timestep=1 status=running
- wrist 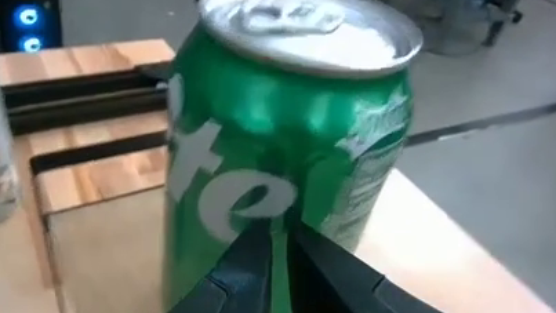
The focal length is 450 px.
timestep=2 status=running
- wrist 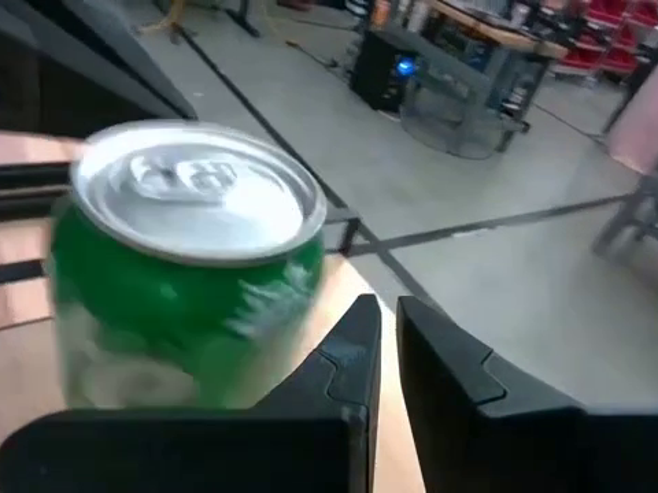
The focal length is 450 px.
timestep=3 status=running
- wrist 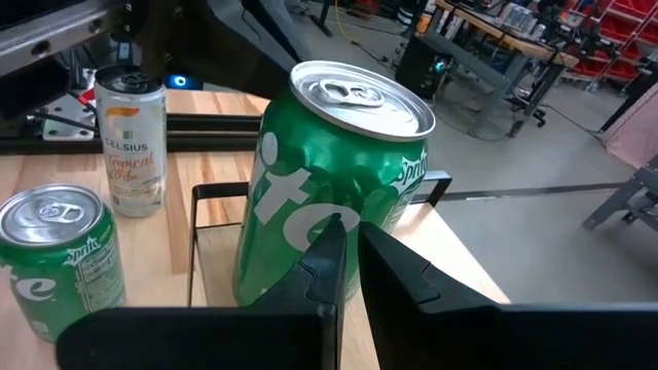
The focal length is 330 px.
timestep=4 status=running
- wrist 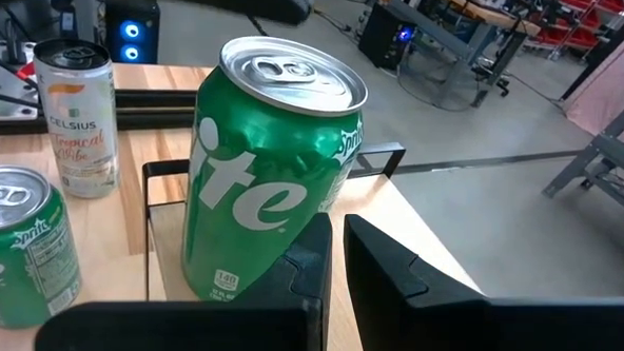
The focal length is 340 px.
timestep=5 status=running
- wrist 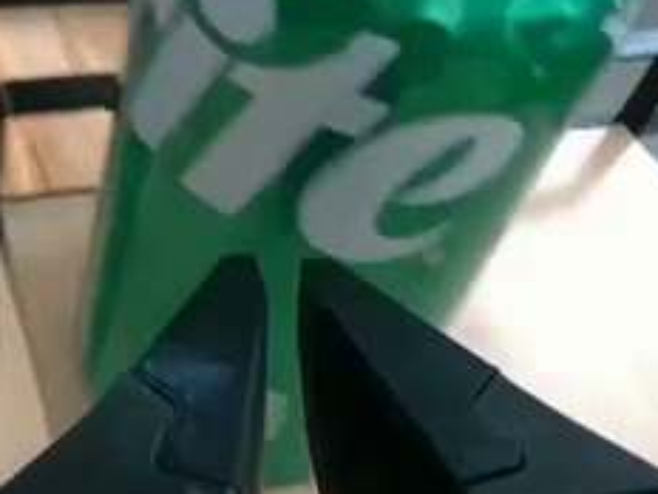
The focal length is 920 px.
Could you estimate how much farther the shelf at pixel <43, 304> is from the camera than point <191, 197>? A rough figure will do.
The gap is 6 centimeters.
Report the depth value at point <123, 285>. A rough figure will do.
15 centimeters or so.
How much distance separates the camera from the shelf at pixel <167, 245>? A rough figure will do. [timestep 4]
About 20 centimeters from the camera.
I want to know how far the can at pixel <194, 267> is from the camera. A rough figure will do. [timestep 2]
11 centimeters or so.
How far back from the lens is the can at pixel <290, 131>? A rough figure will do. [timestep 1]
About 12 centimeters from the camera.
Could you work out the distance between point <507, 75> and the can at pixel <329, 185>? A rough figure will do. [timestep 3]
roughly 314 centimeters
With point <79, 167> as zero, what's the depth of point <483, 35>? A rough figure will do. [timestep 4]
Around 236 centimeters deeper.
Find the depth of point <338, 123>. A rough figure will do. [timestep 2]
About 305 centimeters.
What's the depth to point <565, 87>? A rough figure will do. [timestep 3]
Somewhere near 496 centimeters.
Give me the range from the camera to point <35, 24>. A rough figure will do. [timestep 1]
Somewhere near 170 centimeters.
